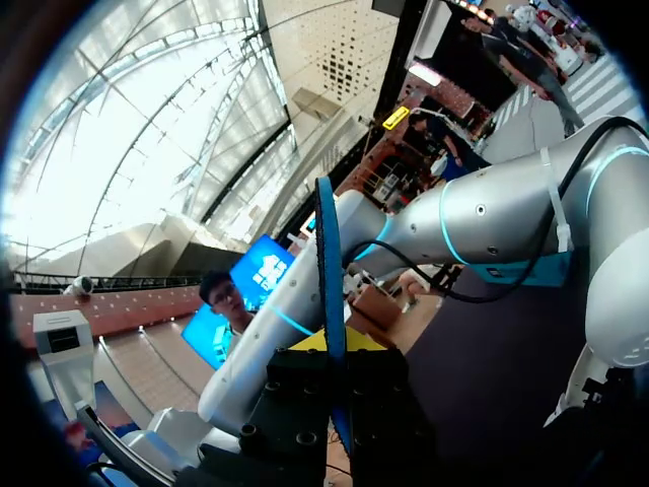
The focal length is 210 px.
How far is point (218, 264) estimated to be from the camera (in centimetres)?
555.3

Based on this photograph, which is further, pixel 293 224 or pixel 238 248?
pixel 293 224

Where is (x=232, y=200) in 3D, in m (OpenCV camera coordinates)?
(-3.042, -1.415, 5.505)

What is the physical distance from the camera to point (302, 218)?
7311 mm

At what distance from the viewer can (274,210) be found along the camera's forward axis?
6359mm

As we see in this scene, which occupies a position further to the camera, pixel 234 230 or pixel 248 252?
pixel 234 230

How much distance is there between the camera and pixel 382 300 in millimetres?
3040

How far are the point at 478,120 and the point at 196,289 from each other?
8.45m

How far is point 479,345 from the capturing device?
504 mm

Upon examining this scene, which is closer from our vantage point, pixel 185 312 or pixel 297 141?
pixel 185 312

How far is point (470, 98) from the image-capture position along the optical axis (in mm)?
4158

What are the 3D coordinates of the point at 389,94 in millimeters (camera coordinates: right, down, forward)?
(1599, -4819, 5247)

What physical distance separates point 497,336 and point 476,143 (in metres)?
5.50

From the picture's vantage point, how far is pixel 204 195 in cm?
472.0

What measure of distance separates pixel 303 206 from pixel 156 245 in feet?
15.95

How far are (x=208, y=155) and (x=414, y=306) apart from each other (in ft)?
17.92

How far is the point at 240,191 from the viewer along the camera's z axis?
18.268 ft
